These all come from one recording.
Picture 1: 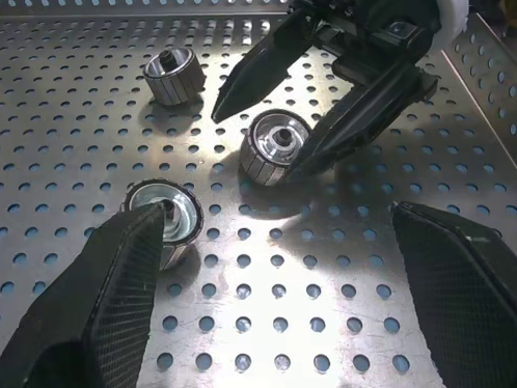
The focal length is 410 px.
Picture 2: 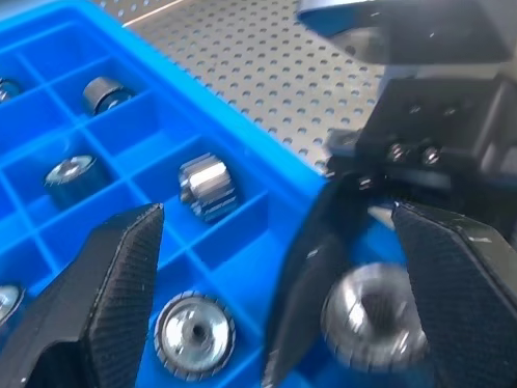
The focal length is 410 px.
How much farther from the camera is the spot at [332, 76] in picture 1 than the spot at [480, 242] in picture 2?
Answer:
21.2 cm
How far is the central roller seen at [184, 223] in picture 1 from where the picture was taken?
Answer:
17.3 cm
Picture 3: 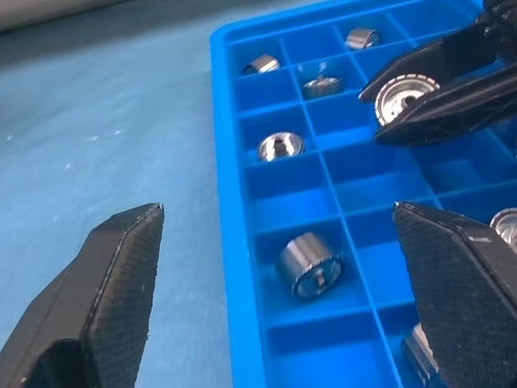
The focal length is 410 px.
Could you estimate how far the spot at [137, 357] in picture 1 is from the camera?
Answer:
8.0 cm
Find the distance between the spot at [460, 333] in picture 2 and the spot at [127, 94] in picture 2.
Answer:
24.5 cm
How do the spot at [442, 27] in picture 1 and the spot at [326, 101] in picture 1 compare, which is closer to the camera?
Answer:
the spot at [442, 27] in picture 1
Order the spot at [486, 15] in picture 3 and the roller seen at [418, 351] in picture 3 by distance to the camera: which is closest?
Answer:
the roller seen at [418, 351] in picture 3
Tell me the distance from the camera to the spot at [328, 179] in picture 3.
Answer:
25.2 cm
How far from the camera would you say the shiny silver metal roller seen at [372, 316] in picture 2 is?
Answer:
12.4 cm
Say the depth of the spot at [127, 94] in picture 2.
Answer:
26.5 cm
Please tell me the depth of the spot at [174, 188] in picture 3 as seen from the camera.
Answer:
33.0 cm
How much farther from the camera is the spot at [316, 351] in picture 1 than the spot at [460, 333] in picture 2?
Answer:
8.5 cm
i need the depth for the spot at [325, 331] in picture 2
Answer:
12.8 cm
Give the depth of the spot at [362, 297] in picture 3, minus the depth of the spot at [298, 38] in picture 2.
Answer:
-16.2 cm
